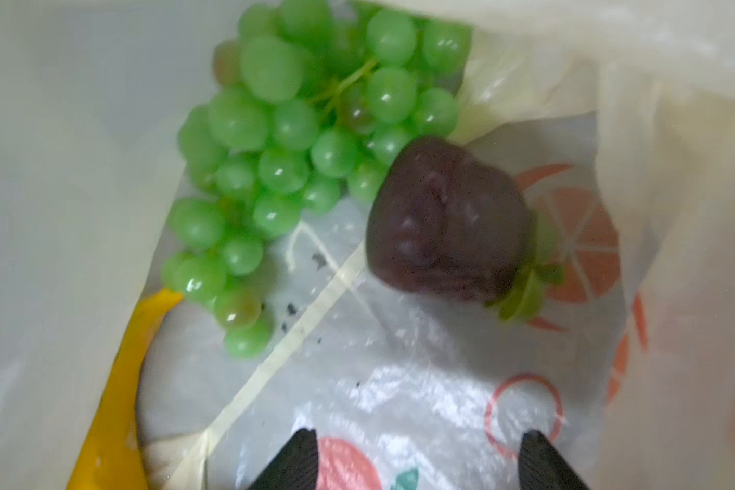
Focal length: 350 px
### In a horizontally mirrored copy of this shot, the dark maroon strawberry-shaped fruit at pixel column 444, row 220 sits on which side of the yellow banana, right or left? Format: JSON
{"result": "left"}

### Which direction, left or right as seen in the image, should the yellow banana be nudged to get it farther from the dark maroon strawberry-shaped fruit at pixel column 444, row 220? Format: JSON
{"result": "left"}

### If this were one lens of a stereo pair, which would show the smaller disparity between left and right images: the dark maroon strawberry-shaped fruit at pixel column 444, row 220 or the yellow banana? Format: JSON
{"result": "the yellow banana"}

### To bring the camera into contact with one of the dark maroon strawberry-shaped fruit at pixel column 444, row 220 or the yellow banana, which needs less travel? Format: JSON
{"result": "the dark maroon strawberry-shaped fruit"}

